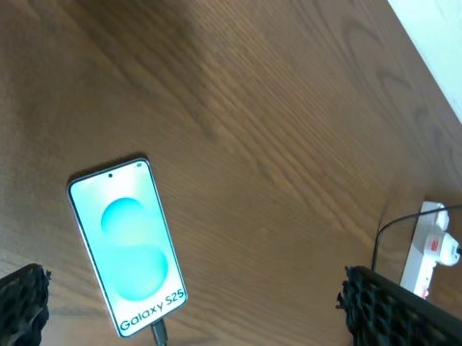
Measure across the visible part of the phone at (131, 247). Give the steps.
True size ≈ 6.9 cm
Endpoints: (91, 260), (169, 235)
Size in the image = √((169 − 91)² + (260 − 235)²) = 82 px
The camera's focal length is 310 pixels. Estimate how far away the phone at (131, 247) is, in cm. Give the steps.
Depth = focal length × true size ÷ size in the image = 310 × 6.9 ÷ 82 = 26.1 cm
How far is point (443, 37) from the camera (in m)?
0.498
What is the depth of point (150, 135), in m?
0.278
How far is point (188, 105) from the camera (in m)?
0.297
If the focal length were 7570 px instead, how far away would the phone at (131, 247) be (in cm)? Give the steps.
Depth = focal length × true size ÷ size in the image = 7570 × 6.9 ÷ 82 = 637.0 cm
